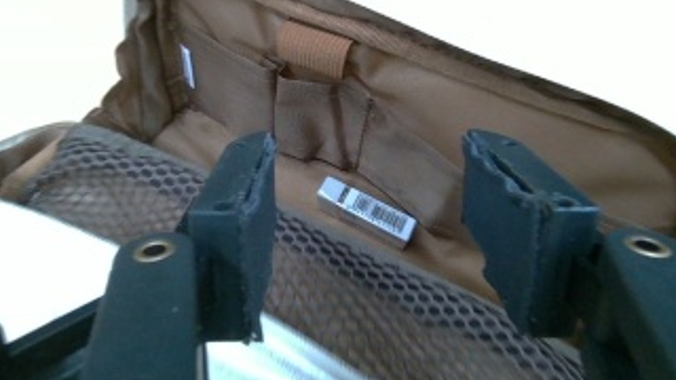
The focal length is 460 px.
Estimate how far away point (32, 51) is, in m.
0.25
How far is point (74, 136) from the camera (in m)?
0.15
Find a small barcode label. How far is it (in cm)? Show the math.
Location: (366, 210)
Edges: (318, 188), (411, 235)
Apparent span = √((411 - 318)² + (235 - 188)²) = 104 px
True span ≈ 4.4 cm
Distance from the camera = focal length · true span / apparent span = 460 · 4.4 / 104 = 19.5 cm
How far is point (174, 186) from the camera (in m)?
0.15
